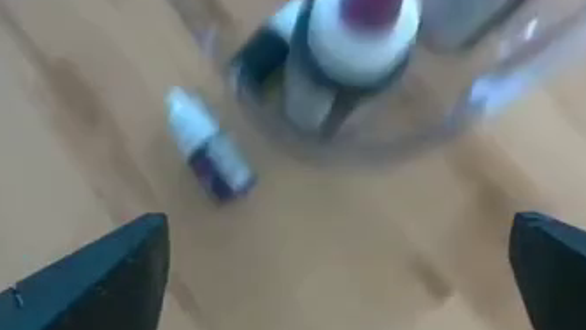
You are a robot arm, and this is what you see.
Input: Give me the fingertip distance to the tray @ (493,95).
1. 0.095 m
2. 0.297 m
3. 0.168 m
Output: 3
